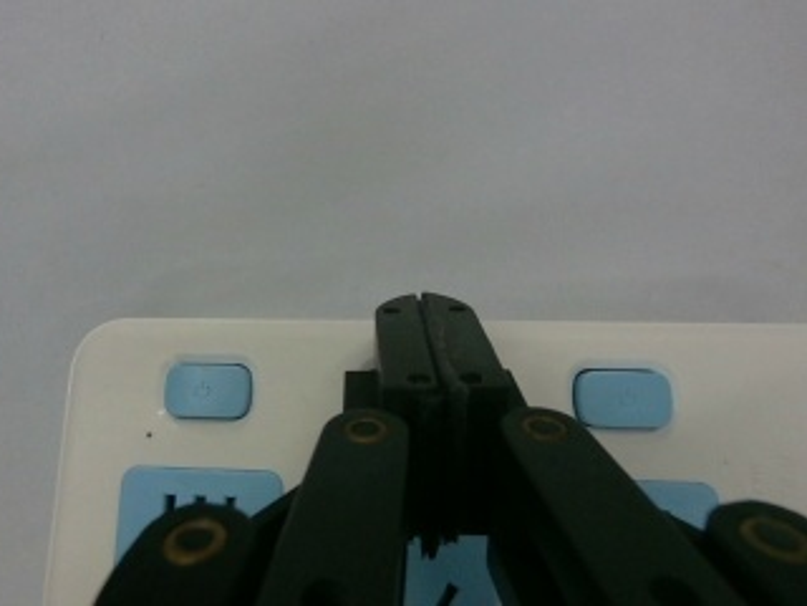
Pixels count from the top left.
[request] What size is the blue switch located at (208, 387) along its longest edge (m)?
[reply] about 0.018 meters
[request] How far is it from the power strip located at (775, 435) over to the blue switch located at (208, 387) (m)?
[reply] about 0.116 meters
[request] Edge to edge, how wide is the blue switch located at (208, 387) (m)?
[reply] about 0.011 meters
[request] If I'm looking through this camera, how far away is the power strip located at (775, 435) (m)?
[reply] about 0.109 meters
